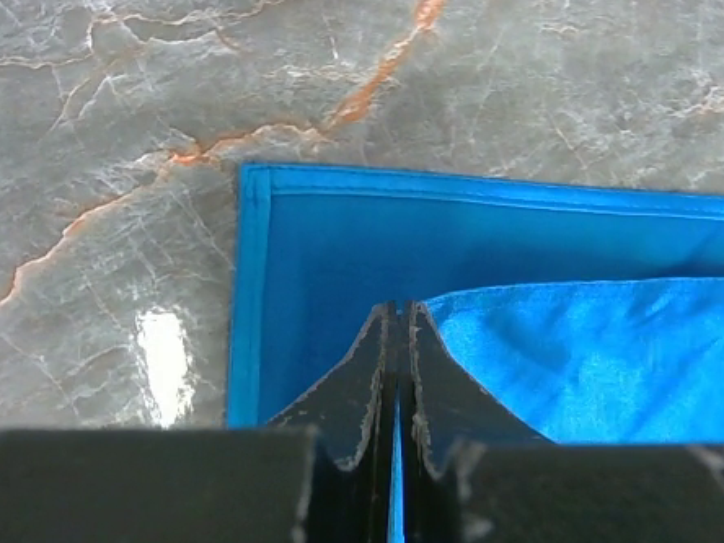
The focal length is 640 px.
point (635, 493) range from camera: 3.2 cm
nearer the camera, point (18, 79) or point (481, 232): point (18, 79)
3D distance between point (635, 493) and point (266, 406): 17.3 cm
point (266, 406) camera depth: 19.7 cm
